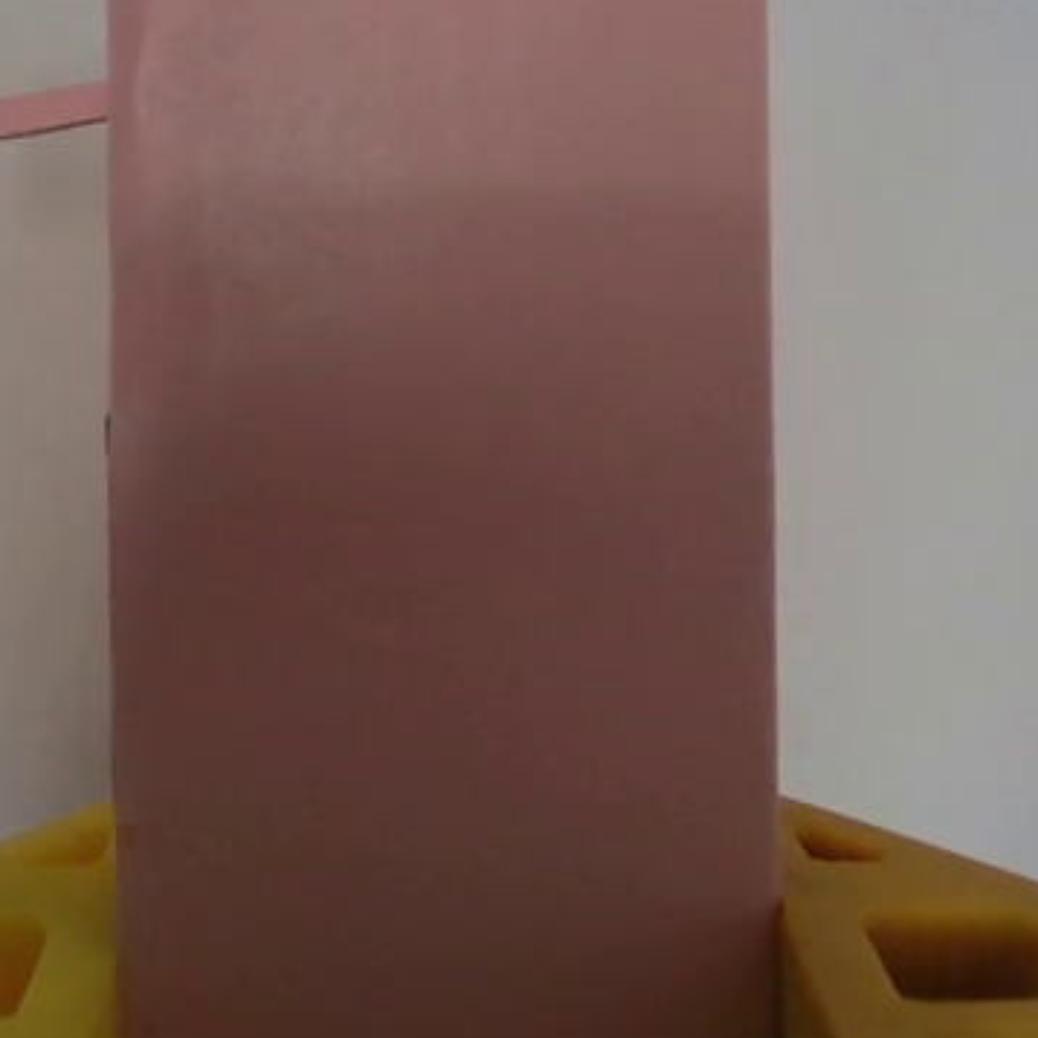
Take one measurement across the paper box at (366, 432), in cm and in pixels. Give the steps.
Physical size ≈ 3.8 cm
Edges: (110, 434), (771, 429)
Size in the image = √((771 - 110)² + (434 - 429)²) = 661 px
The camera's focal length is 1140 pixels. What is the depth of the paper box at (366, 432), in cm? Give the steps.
Depth = focal length × physical size / size in the image = 1140 × 3.8 / 661 = 6.6 cm
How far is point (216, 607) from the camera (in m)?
0.061
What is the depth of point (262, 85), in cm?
6.3
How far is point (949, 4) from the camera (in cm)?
28.7
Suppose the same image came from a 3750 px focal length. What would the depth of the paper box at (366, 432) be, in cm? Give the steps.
Depth = focal length × physical size / size in the image = 3750 × 3.8 / 661 = 21.6 cm
